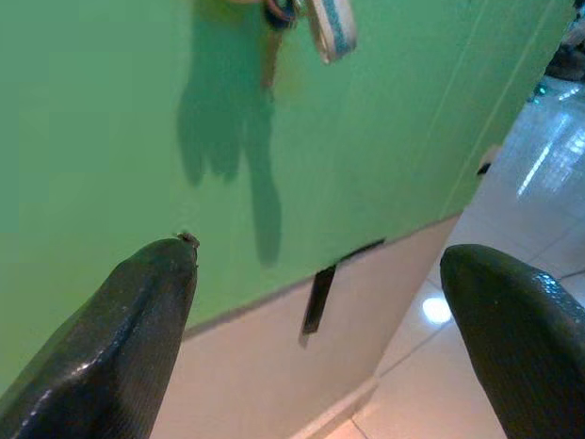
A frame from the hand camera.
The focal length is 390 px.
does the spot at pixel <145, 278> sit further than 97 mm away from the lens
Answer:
nope
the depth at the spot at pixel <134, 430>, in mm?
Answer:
67 mm.
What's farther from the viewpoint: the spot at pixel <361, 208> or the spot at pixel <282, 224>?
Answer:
I'd go with the spot at pixel <361, 208>.
